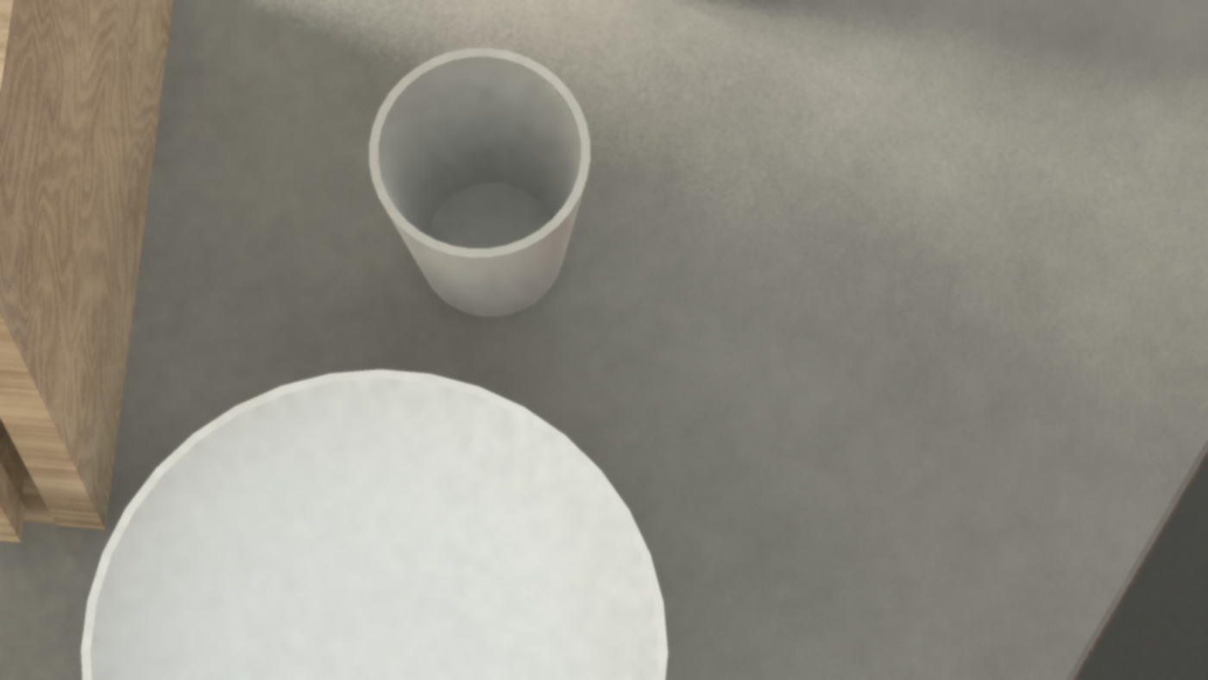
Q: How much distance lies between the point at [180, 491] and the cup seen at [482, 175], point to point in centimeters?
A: about 16 cm
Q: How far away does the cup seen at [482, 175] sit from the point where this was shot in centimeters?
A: about 159 cm
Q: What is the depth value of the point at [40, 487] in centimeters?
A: about 152 cm
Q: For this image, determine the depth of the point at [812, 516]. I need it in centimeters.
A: about 157 cm
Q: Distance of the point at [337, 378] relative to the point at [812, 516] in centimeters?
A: about 18 cm
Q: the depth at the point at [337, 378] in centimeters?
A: about 151 cm
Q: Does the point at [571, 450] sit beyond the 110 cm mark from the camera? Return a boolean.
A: true
